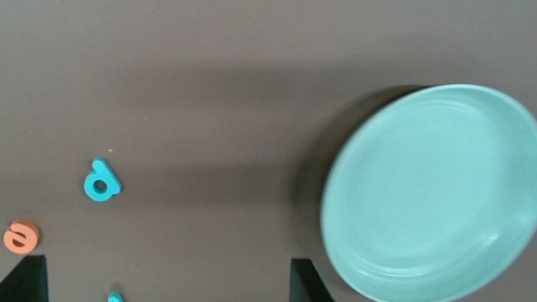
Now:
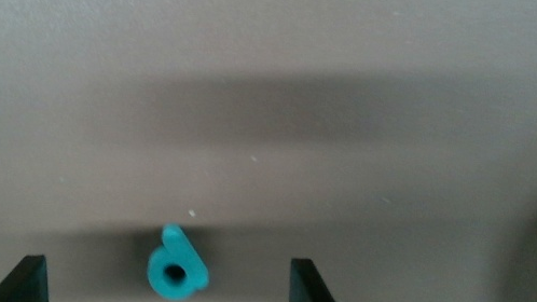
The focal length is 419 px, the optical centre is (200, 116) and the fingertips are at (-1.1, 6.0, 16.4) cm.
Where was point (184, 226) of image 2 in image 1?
[106, 158]
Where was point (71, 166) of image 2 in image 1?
[36, 123]
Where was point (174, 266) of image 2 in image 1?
[100, 181]
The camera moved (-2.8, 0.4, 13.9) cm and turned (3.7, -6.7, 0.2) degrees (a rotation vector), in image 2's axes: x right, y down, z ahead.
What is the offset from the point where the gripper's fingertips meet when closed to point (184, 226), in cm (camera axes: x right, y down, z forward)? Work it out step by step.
In image 1: (106, 158)
Lens distortion: small
Without the rotation = (106, 158) rotated by (-3.7, 6.7, -0.2) degrees = (156, 185)
Shift in y = 185 - 226 = -41 px
Pixels from centre = 185 - 116 = 69 px
Depth = (focal length * move down - pixels from centre * move ahead) / shift = (419 * 0.4 - 69 * 13.9) / (-41) = (167.6 - 959.1) / (-41) = -791.5 / (-41) = 19.3 cm
Right of the camera = (x - centre x) * depth / focal length = (184 - 200) * 19.3 / 419 = -0.7 cm
Down from the camera = (y - centre y) * depth / focal length = (226 - 116) * 19.3 / 419 = 5.1 cm
Offset = (right, down, depth) - fingertips = (-0.7, 5.1, 19.3) - (-1.1, 6.0, 16.4) = (0.4, -0.9, 2.9) cm
Would closing now pinch that exact spot? no
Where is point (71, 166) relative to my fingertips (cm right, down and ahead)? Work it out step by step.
In image 1: (36, 123)
Lens distortion: small
Without the rotation = (36, 123) rotated by (-3.7, 6.7, -0.2) degrees = (90, 150)
Shift in x = 90 - 71 = 19 px
Pixels from centre = 90 - 200 = -110 px
Depth = (focal length * move right - pixels from centre * move ahead) / shift = (419 * (-2.8) - (-110) * 13.9) / 19 = (-1173.2 - (-1529)) / 19 = 355.8 / 19 = 18.7 cm
Right of the camera = (x - centre x) * depth / focal length = (71 - 200) * 18.7 / 419 = -5.8 cm
Down from the camera = (y - centre y) * depth / focal length = (166 - 116) * 18.7 / 419 = 2.2 cm
Offset = (right, down, depth) - fingertips = (-5.8, 2.2, 18.7) - (-1.1, 6.0, 16.4) = (-4.7, -3.8, 2.3) cm
Would closing now pinch that exact spot? no
